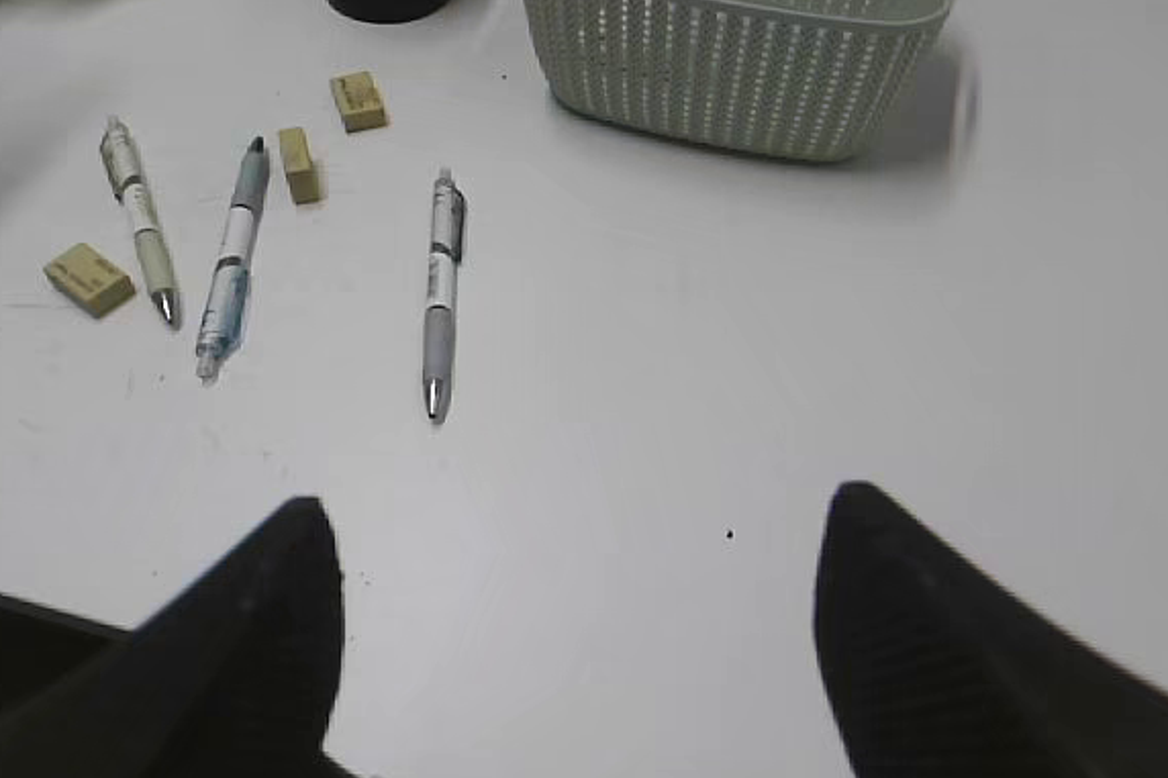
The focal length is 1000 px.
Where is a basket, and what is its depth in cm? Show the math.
Location: (764, 27)
Opposite edges: (531, 30), (938, 30)
Apparent span = 938 - 531 = 407 px
Real span ≈ 18.7 cm
Distance = focal length * real span / apparent span = 1000 * 18.7 / 407 = 45.9 cm
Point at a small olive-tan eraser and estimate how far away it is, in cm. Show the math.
Location: (80, 272)
Opposite edges: (59, 255), (120, 304)
Apparent span = sqrt((120 - 59)^2 + (304 - 255)^2) = 78 px
Real span ≈ 3.5 cm
Distance = focal length * real span / apparent span = 1000 * 3.5 / 78 = 44.9 cm
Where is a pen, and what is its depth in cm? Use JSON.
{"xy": [225, 309], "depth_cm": 43.2}
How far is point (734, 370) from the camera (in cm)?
41.9
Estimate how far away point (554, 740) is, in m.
0.33
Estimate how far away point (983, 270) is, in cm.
45.8
